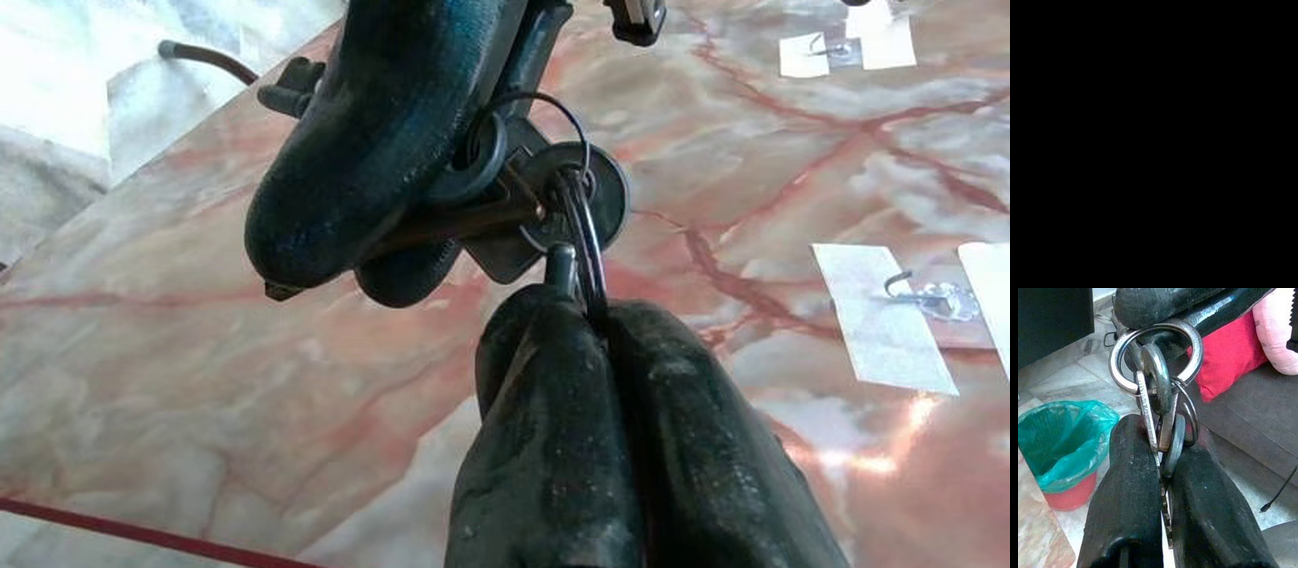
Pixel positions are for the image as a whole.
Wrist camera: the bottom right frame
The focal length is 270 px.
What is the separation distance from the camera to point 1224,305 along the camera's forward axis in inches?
3.46

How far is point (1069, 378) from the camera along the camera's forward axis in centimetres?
118.2

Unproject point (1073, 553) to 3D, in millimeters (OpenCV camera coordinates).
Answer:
(-170, 251, 522)

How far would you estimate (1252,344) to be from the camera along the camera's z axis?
645 mm

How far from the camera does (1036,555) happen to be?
40.2 cm

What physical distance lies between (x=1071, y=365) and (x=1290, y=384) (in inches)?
37.17

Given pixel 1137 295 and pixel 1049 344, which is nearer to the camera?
pixel 1137 295

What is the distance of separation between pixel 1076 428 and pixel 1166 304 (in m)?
0.75

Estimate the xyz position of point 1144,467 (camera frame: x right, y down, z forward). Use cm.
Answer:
(-0.4, 1.0, 6.7)

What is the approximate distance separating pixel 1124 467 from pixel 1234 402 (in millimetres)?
685

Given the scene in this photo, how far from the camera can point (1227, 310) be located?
0.09m

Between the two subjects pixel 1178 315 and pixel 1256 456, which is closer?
pixel 1178 315

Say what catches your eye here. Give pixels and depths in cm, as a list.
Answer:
- key blades [1156,396]: 7.2 cm

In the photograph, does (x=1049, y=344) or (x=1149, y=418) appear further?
(x=1049, y=344)

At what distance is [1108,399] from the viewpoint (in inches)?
44.86

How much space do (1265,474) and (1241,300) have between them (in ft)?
2.58

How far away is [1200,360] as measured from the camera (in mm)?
78

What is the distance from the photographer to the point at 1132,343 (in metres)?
0.09
